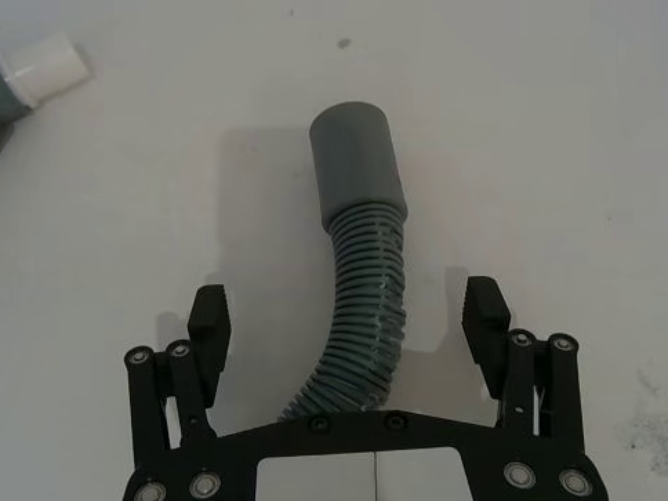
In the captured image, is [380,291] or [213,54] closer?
[380,291]

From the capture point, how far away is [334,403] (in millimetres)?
154

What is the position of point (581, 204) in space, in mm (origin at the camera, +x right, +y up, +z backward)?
(82, 15, -180)

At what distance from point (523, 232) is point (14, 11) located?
0.24 metres

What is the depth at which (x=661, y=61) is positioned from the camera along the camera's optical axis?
192 millimetres

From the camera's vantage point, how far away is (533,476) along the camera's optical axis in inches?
4.24

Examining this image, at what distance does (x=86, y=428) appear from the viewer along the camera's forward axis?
0.18 metres

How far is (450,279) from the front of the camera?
0.587ft

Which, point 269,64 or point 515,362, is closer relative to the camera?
point 515,362

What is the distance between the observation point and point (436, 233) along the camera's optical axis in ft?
0.60

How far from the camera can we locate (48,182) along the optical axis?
8.18 inches

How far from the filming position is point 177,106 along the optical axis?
8.25 inches

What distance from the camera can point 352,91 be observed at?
20.2 centimetres

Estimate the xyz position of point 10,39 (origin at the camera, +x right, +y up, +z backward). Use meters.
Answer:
(-0.143, 0.093, -0.233)

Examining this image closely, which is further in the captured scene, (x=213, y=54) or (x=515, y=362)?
(x=213, y=54)

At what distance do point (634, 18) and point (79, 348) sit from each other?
0.764 ft

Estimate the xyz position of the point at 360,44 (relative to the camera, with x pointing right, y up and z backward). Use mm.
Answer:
(10, 79, -207)

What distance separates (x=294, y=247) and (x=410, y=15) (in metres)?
0.10

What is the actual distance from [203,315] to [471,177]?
0.327 ft

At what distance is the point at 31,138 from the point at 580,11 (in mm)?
220

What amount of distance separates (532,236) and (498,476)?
0.09 meters
